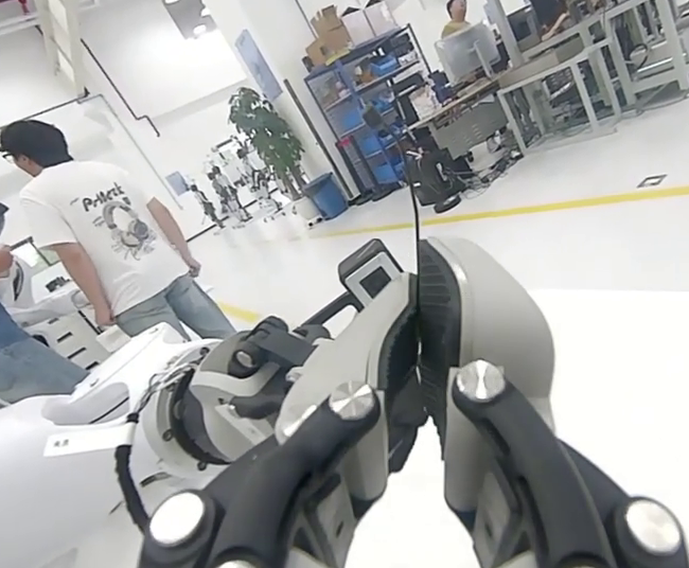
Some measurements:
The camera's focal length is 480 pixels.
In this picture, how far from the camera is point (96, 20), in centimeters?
It's about 639.5 centimeters away.
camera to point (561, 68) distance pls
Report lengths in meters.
That's 3.398 meters.
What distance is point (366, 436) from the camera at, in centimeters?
Depth: 8.3 centimeters.
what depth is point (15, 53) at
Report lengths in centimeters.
Its depth is about 640.1 centimeters.
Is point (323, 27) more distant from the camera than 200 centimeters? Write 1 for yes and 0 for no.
1
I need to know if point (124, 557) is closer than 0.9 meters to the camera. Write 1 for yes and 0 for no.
0
